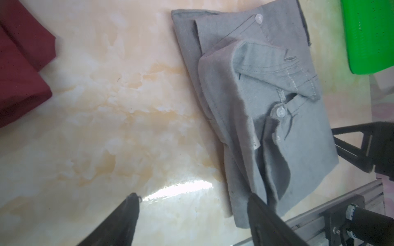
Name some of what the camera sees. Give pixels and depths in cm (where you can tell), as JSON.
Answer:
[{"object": "bright green perforated basket", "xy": [370, 36]}, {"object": "maroon shirt", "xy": [18, 63]}, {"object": "grey shirt", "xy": [266, 106], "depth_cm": 16.6}]

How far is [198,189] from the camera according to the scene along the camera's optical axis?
169 mm

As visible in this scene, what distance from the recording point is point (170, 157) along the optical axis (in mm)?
156

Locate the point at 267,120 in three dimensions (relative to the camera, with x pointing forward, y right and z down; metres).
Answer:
(0.162, 0.089, -0.003)

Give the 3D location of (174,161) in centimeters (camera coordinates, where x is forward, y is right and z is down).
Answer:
(15.8, -2.0, 4.2)

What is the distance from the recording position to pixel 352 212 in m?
0.308

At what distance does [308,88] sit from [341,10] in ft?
1.402

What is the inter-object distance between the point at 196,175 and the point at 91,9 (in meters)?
0.194

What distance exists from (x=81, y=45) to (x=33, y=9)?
3.8 cm

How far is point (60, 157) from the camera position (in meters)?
0.116

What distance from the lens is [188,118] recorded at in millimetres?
168

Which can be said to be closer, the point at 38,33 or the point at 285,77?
the point at 38,33

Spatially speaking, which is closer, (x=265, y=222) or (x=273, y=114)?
(x=265, y=222)

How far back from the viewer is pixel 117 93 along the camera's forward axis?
13.7 cm

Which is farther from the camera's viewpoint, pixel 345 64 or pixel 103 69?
pixel 345 64

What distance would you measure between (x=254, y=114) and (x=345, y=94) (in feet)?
1.367

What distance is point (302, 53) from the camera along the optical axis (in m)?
0.192

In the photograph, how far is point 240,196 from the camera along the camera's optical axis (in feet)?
0.552
